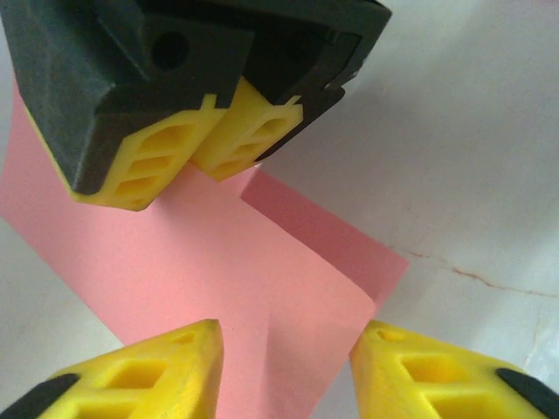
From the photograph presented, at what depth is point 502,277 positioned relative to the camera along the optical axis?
0.118m

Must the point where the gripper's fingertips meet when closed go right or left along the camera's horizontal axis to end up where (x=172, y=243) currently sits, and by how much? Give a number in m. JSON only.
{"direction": "left", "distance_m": 0.036}

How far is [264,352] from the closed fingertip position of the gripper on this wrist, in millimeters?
11

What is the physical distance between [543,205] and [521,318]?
40 millimetres

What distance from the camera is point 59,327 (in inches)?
6.67

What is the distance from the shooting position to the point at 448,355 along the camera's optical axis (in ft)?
0.227

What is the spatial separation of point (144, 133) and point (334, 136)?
9.7 cm

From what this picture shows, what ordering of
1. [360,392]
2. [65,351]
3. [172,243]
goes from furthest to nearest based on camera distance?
[65,351] → [172,243] → [360,392]

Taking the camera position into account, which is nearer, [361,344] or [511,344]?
[361,344]

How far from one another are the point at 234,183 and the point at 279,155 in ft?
0.078

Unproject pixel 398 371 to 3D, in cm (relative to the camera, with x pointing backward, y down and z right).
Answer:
(-6.4, 3.1, 2.2)

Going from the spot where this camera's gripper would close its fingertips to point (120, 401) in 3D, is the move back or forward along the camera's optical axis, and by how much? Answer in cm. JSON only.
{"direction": "back", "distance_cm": 3.5}

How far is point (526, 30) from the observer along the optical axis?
0.427 ft

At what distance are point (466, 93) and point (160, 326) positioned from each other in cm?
14.3

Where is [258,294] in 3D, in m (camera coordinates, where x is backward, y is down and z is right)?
(-0.099, 0.025, -0.006)

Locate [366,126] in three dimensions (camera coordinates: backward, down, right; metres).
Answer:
(-0.142, -0.034, 0.036)

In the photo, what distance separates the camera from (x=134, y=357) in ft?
0.234

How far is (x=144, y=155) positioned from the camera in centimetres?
7.0

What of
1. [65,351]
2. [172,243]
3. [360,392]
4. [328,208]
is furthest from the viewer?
[65,351]

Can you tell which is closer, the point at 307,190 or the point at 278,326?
the point at 278,326

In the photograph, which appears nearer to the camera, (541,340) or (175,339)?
(175,339)

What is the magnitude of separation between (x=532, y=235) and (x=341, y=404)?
9.1 centimetres

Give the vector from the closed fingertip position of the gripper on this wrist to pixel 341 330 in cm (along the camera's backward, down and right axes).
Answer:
(0.7, -0.4, 1.4)

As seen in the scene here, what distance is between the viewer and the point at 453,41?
13.7cm

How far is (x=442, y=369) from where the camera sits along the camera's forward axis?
70 mm

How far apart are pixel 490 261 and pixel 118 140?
0.123 metres

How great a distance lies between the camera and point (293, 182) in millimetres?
147
